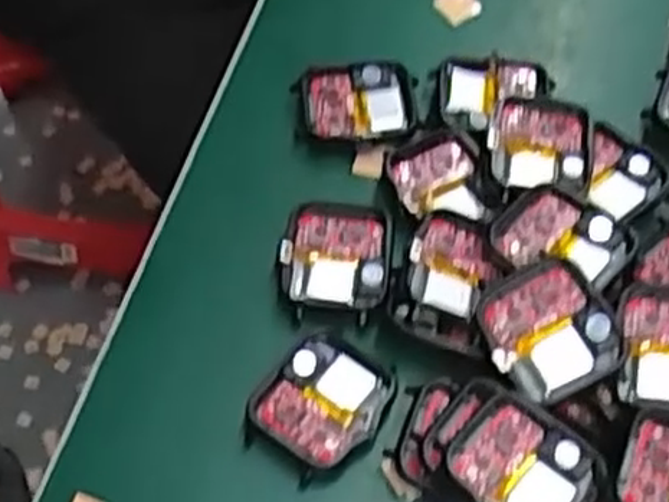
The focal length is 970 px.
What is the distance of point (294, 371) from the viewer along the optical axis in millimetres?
316

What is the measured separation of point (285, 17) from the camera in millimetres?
406

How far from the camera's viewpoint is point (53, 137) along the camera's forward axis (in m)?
1.271

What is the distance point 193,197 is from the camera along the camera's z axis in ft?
1.183

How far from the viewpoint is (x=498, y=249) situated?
1.090 feet

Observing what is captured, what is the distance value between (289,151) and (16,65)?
0.576 meters

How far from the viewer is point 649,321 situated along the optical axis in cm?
31.2

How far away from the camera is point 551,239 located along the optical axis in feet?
1.093

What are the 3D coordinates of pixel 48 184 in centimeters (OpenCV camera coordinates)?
(-37.5, -8.3, 128.7)

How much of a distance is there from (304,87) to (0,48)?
1.763ft

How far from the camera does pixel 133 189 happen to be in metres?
1.254

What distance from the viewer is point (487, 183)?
1.164 feet

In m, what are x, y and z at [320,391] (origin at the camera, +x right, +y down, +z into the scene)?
(-0.005, 0.046, 0.315)

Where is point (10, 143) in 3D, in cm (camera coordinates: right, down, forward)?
(-42.7, -13.8, 130.2)
